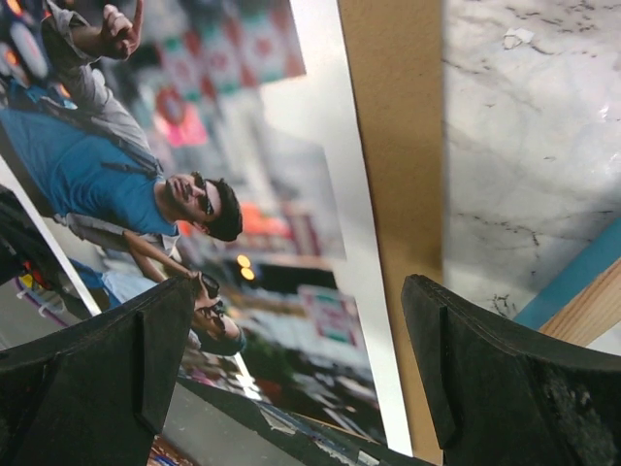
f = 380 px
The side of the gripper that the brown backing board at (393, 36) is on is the right.
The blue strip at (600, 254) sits 0.103 metres from the gripper's fingertips.
